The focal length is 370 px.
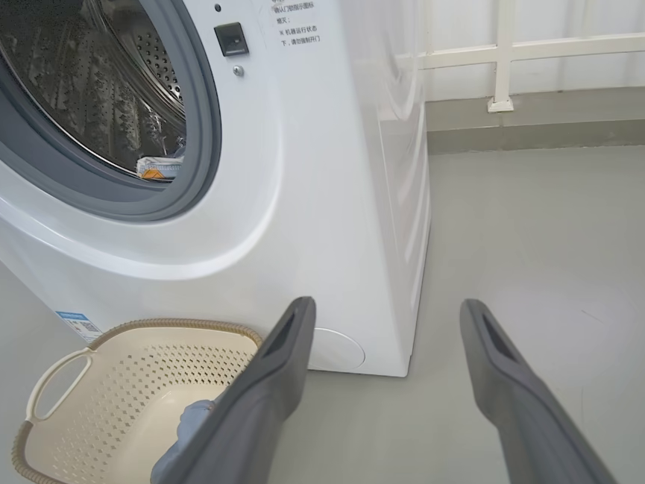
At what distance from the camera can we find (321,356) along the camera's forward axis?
20.35 inches

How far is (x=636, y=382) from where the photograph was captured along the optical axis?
415 mm

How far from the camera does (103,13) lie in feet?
2.10

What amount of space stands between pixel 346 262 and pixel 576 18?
1.05 metres

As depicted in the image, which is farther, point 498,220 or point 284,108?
point 498,220

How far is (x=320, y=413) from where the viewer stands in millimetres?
513

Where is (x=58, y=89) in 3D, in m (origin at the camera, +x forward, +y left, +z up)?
(0.567, 0.376, 0.219)

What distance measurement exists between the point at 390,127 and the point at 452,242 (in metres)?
0.43

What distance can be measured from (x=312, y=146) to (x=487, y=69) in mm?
989

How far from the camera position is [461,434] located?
0.43m

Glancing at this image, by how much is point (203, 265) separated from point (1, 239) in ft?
0.99

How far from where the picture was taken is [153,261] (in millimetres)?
504

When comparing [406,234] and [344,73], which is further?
[406,234]

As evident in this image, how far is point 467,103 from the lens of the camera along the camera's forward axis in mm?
1114

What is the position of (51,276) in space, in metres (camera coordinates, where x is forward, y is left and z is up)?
(0.575, 0.391, -0.051)

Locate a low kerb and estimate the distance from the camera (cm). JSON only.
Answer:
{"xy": [608, 115], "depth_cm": 87.0}

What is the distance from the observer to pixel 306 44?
26.0 cm
